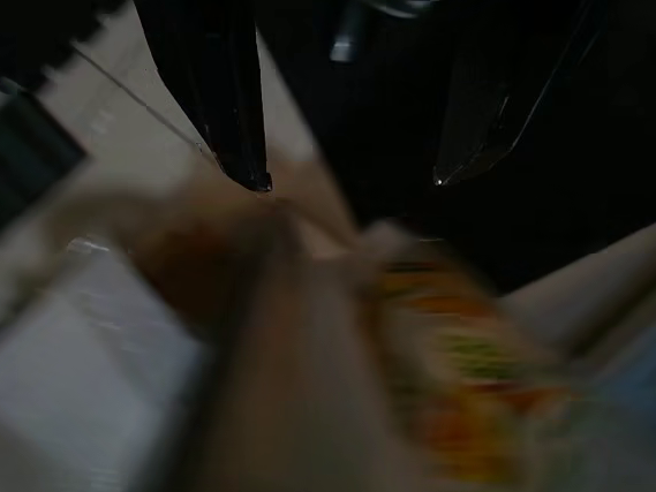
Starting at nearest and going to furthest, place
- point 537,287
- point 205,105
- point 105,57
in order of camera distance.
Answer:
point 205,105, point 105,57, point 537,287

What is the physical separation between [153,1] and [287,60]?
0.607 meters

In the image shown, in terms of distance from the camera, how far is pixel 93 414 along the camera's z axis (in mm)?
315

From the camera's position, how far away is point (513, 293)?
0.780 m

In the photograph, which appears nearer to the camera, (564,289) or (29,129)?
(29,129)

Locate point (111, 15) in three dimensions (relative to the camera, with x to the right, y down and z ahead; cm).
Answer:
(-28.8, -30.6, 59.0)

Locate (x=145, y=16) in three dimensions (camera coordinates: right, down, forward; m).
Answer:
(-0.026, -0.033, 0.064)

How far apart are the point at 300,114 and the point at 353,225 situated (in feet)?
0.600

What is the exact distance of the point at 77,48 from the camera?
0.603 meters

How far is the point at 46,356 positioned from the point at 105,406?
0.056 meters

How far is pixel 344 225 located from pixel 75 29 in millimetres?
451

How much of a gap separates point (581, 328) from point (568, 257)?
0.135m

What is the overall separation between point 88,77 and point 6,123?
12.9 centimetres

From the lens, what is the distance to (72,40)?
23.06 inches

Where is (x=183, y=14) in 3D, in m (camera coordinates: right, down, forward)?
(-0.020, -0.032, 0.062)

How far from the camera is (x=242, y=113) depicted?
0.079m

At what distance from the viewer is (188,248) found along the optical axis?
0.711 m

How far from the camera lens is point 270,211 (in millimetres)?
696

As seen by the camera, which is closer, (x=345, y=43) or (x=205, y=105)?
(x=205, y=105)

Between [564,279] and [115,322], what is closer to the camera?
[115,322]

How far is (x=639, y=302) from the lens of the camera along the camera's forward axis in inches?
31.03

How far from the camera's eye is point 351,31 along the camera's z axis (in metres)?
0.612

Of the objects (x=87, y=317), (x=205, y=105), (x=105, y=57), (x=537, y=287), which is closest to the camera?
(x=205, y=105)
